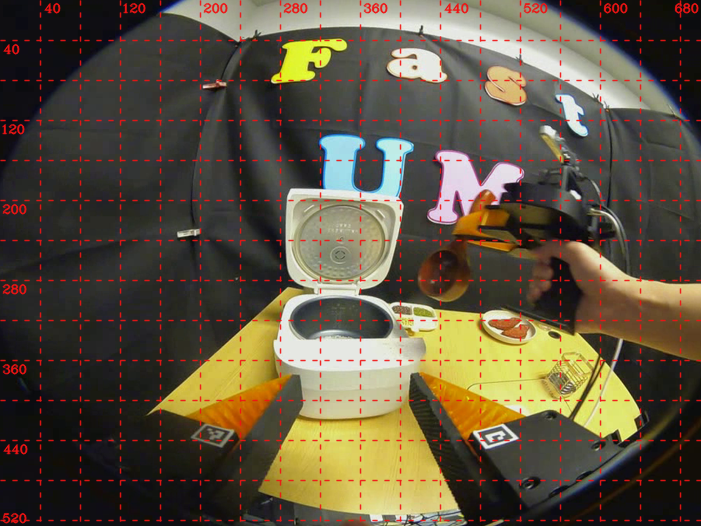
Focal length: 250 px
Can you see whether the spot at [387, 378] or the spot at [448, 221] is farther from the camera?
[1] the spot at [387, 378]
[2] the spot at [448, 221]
2

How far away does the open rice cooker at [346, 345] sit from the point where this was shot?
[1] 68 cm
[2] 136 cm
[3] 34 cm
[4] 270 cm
3

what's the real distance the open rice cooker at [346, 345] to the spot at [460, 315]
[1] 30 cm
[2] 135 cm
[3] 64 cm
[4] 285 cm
3

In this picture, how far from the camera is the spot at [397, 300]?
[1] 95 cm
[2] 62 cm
1

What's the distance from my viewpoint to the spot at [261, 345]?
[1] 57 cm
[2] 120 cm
1

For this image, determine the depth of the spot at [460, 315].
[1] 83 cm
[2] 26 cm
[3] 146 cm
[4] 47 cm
1

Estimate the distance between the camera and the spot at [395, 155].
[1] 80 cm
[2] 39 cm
1

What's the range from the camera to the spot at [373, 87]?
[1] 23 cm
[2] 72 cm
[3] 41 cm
2

